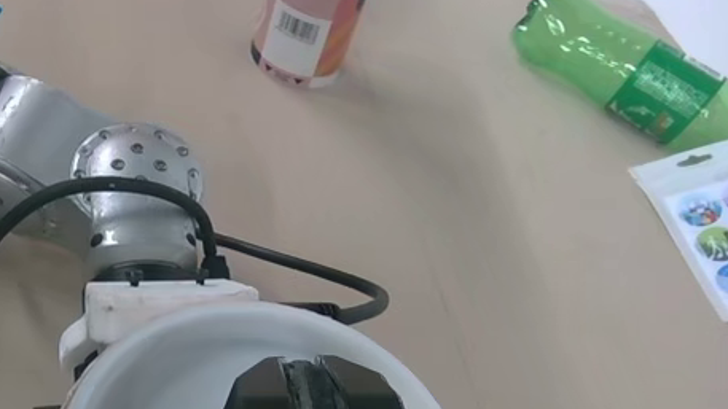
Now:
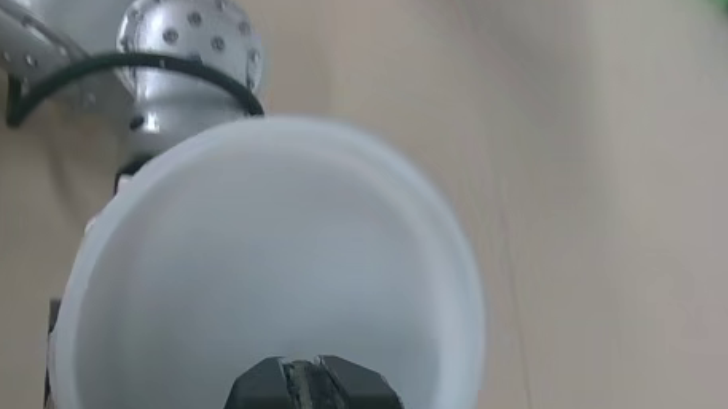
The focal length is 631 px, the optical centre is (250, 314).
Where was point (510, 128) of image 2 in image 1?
[437, 222]
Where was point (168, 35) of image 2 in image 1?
[115, 164]
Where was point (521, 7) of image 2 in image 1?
[429, 124]
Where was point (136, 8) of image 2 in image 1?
[85, 146]
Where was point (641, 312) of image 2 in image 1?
[589, 371]
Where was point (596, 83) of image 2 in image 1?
[506, 179]
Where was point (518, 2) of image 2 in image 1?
[426, 121]
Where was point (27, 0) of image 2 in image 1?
out of view
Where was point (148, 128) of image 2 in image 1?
[107, 242]
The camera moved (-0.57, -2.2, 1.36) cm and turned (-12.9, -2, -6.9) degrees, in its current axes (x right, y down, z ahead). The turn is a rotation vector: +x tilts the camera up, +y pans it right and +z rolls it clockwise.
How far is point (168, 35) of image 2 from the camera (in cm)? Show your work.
Same point in image 1: (115, 164)
Lens distortion: small
With the camera's turn undone = (115, 164) rotated by (12.9, 2, 6.9) degrees = (157, -11)
Shift in y = -11 - 35 = -46 px
Pixels from centre = -11 - 314 = -325 px
Depth = (focal length · move down - pixels from centre · move ahead) / shift = (631 · (-2.2) - (-325) · 1.36) / (-46) = (-1388.2 - (-442)) / (-46) = -946.2 / (-46) = 20.6 cm
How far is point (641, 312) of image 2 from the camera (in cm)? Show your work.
Same point in image 1: (589, 371)
Lens distortion: small
With the camera's turn undone = (589, 371) rotated by (12.9, 2, 6.9) degrees = (616, 271)
Shift in y = 271 - 312 = -41 px
Pixels from centre = 271 - 314 = -43 px
Depth = (focal length · move down - pixels from centre · move ahead) / shift = (631 · (-2.2) - (-43) · 1.36) / (-41) = (-1388.2 - (-58.48)) / (-41) = -1329.72 / (-41) = 32.4 cm
